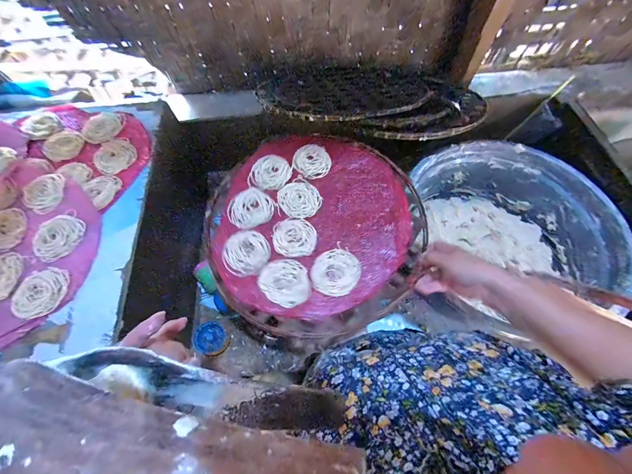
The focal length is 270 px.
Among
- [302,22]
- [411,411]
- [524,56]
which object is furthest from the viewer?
[524,56]

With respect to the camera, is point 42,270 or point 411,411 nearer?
point 411,411

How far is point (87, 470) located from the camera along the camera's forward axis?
113mm

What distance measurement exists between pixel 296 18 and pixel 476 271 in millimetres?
666

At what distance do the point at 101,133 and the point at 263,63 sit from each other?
428mm

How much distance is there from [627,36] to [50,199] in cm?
145.8

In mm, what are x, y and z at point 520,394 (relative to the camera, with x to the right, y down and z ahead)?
(174, 134, 228)

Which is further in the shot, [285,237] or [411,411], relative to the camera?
[285,237]

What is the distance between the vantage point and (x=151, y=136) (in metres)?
0.52

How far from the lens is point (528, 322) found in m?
0.34

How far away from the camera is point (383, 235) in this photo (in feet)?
1.50

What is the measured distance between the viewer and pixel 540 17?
0.70 meters

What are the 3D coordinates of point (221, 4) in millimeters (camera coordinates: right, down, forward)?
(-210, -518, 595)

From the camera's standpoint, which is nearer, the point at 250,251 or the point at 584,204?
the point at 250,251

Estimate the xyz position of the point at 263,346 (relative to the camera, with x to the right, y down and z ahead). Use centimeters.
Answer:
(-11.3, 23.6, 57.6)

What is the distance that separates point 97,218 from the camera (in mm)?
450

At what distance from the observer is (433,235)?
604mm

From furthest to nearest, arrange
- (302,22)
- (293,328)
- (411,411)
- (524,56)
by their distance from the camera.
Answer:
(524,56)
(302,22)
(293,328)
(411,411)

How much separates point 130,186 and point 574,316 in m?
0.69

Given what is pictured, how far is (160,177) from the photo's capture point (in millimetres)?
489

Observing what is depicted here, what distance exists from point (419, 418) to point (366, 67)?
0.81m

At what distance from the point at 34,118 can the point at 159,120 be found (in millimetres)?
260

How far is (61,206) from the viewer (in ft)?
1.49
